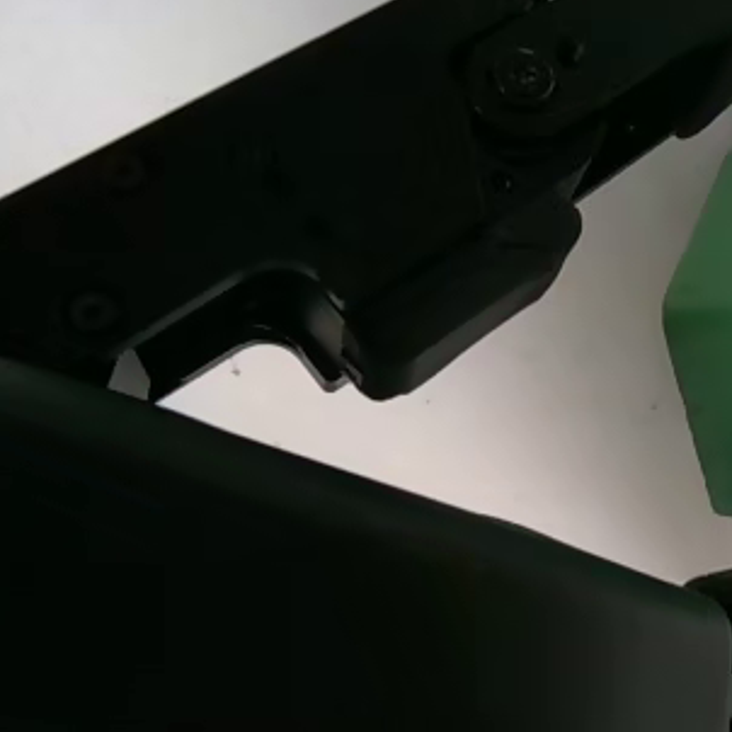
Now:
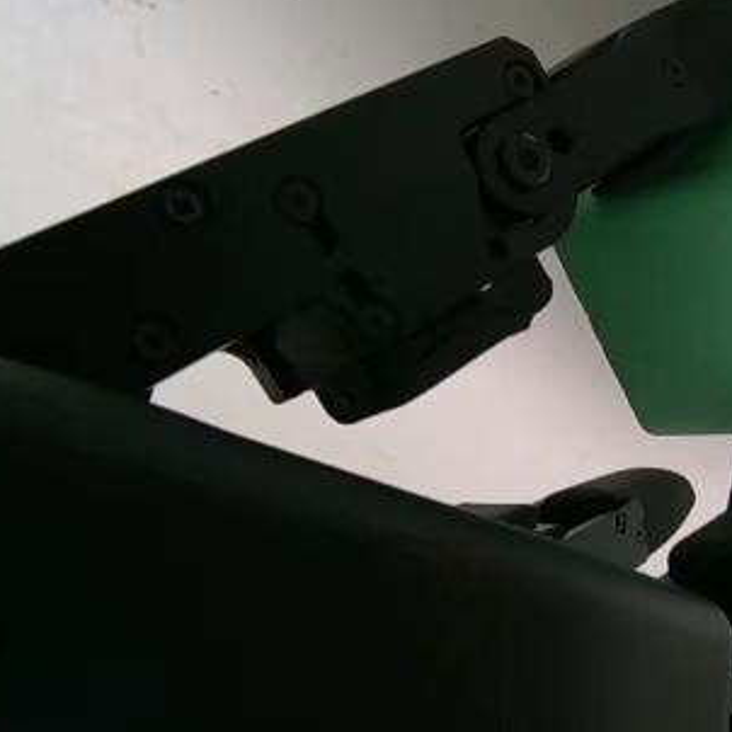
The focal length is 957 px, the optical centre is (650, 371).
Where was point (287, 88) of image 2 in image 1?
hidden
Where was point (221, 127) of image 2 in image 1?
hidden
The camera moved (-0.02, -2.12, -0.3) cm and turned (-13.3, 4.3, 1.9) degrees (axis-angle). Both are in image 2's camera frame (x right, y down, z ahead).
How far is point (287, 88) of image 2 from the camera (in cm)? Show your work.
Match in image 1: hidden, so can't triangulate
Depth by eye ≈ 19.9 cm
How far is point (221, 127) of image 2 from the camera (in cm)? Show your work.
Match in image 1: hidden, so can't triangulate
Depth by eye ≈ 21.6 cm
